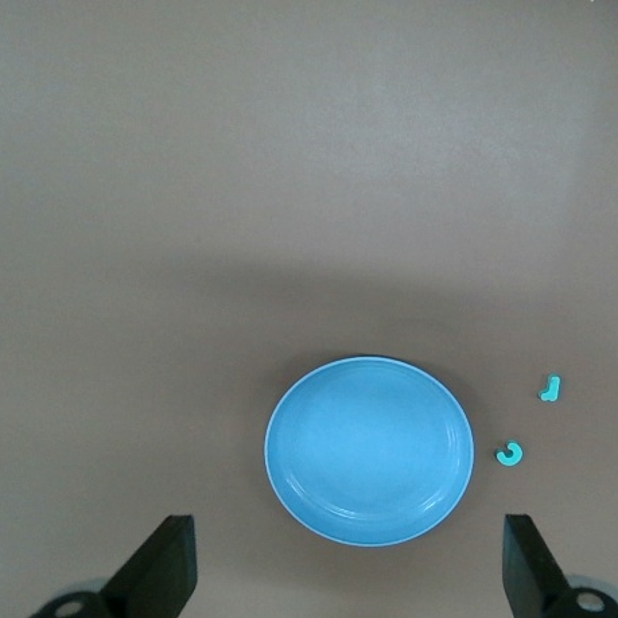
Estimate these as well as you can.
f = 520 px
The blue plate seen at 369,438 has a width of 19.7 centimetres.
